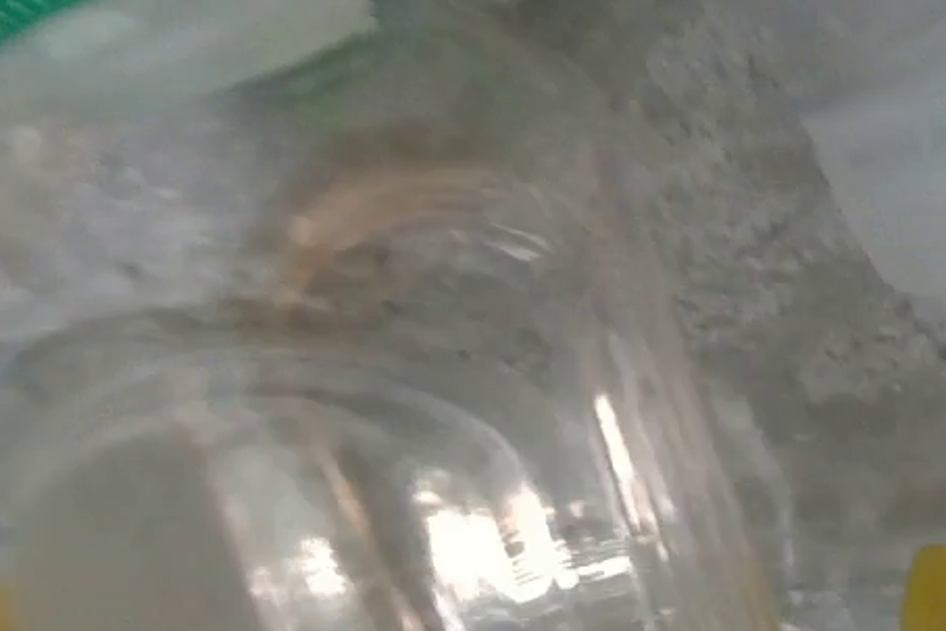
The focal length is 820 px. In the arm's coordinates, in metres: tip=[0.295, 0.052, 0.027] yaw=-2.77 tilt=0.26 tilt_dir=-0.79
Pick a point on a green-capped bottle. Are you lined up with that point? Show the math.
Green-capped bottle: at (361, 409)
Where the gripper would land: (519, 521)
Offset right in the image ≈ -0.021 m
Offset up in the image ≈ 0.016 m
Image right, in the arm's axes = (cos(yaw), sin(yaw)) = (cos(-2.77), sin(-2.77)) = (-0.932, -0.363)
Image up, in the arm's axes = (-sin(yaw), cos(yaw)) = (0.363, -0.932)
Move = offset right · image right + offset up · image up = -0.021 · (-0.932, -0.363) + 0.016 · (0.363, -0.932) = (0.025, -0.007) m
New position = tip + move = (0.295, 0.052) + (0.025, -0.007) = (0.320, 0.045) m
Length of the move = √(0.025² + (-0.007)²) = 0.026 m
Lined up (within 0.02 m)? 0.026 ≥ 0.02, so no
